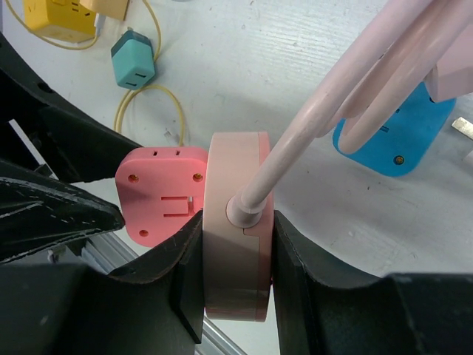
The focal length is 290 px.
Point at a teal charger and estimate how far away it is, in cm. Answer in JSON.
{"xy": [131, 53], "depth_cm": 28.7}
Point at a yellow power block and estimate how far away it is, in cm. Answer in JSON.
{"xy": [63, 20], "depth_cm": 32.5}
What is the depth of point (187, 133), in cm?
29.7
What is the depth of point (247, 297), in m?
0.12
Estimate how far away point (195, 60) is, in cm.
27.7
